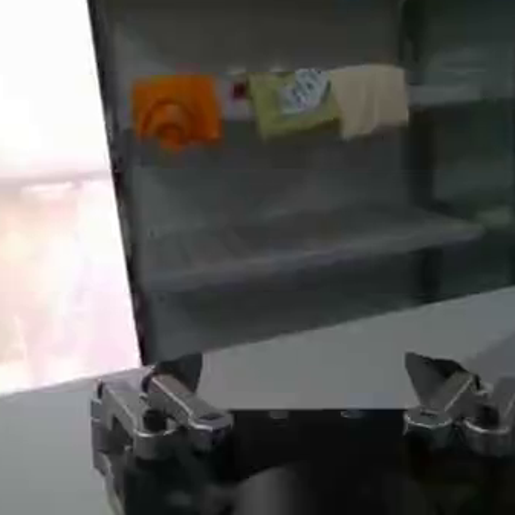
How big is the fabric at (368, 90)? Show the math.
Actual size ≈ 15.3 cm
Opposite edges: (365, 65), (375, 130)
Apparent size = √((375 - 365)² + (130 - 65)²) = 66 px
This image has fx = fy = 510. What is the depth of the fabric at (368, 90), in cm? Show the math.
Distance from the camera = focal length × actual size / apparent size = 510 × 15.3 / 66 = 118.2 cm
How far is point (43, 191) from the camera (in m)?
1.568
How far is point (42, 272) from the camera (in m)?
1.618
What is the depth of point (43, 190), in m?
1.567
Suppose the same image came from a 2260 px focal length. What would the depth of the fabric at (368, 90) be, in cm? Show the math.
Distance from the camera = focal length × actual size / apparent size = 2260 × 15.3 / 66 = 523.9 cm
